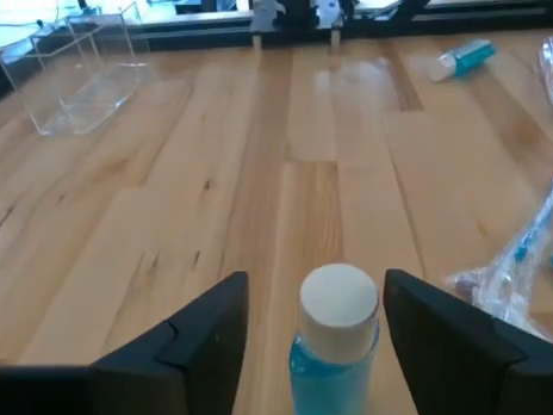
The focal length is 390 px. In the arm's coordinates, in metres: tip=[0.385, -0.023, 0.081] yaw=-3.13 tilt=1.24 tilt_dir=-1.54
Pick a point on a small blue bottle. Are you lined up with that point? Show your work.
Small blue bottle: pixel (337, 335)
Going straight down, the gripper lands at: (321, 288)
Offset right in the picture: about 0.004 m
Offset up in the picture: about -0.013 m
Picture right, in the arm's axes = (cos(yaw), sin(yaw)) = (cos(-3.13), sin(-3.13)) = (-1.000, -0.012)
Picture up, in the arm's axes = (-sin(yaw), cos(yaw)) = (0.012, -1.000)
Move = offset right * picture right + offset up * picture up = 0.004 * (-1.000, -0.012) + (-0.013) * (0.012, -1.000) = (-0.004, 0.013) m
Goal = tip + move = (0.385, -0.023) + (-0.004, 0.013) = (0.381, -0.010) m
Distance to move = sqrt((-0.004)^2 + 0.013^2) = 0.014 m
Lined up (within 0.02 m)? 0.014 < 0.02, so yes
